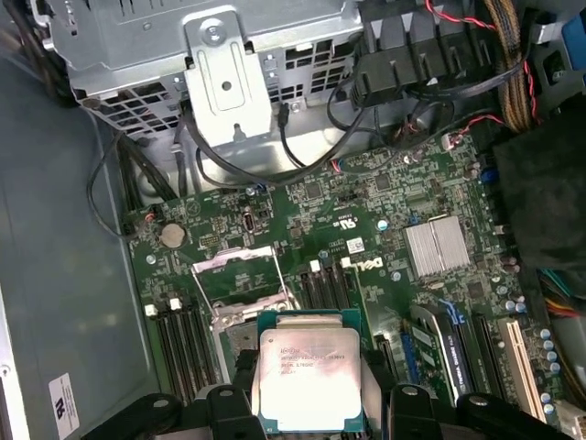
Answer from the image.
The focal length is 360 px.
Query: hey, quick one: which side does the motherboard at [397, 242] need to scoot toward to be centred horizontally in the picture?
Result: left
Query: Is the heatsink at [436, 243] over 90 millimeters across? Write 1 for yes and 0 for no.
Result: 0
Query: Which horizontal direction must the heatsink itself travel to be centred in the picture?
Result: left
